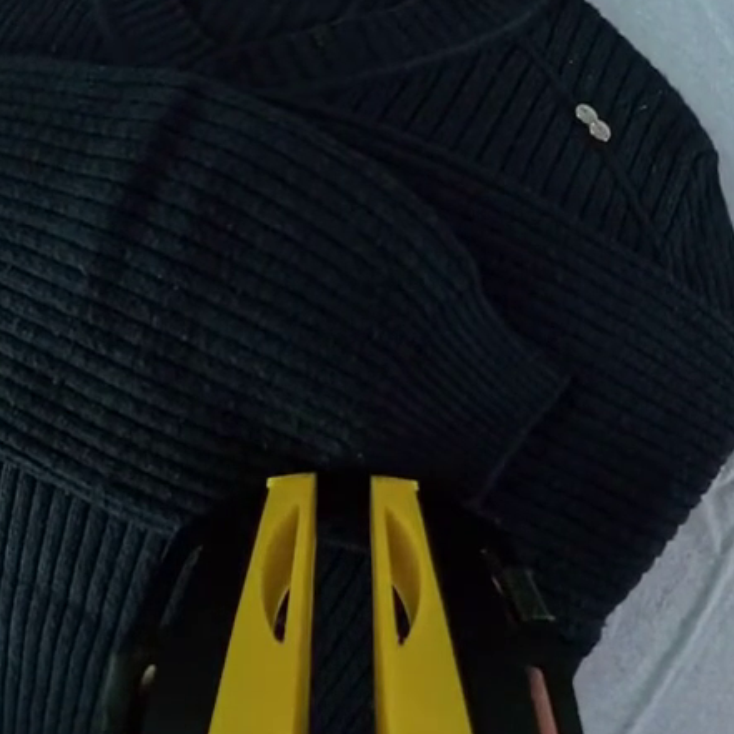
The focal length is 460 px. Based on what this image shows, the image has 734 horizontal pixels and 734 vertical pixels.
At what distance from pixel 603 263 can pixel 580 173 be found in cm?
4.8

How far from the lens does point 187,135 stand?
0.174 meters

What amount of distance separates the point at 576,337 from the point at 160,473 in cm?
18.7

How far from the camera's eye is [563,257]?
0.645ft

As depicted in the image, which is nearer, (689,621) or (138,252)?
(138,252)

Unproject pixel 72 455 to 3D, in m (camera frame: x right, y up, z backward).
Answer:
(-0.126, -0.031, -0.171)

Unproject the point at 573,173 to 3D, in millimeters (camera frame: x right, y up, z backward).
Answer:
(97, 97, -208)

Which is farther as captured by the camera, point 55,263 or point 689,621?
point 689,621

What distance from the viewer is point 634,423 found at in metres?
0.197

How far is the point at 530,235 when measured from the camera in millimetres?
195

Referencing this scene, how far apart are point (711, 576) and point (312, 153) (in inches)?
12.46

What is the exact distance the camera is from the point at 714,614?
0.225 meters

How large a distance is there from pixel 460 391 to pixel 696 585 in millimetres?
206

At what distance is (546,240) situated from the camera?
196 millimetres

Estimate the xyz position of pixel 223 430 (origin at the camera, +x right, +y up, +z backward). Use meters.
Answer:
(-0.057, -0.024, -0.179)

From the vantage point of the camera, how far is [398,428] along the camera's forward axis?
0.611 ft

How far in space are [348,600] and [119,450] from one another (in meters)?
0.123

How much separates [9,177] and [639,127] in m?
0.300

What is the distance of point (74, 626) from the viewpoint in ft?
0.588

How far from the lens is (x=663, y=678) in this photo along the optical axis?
0.221 metres
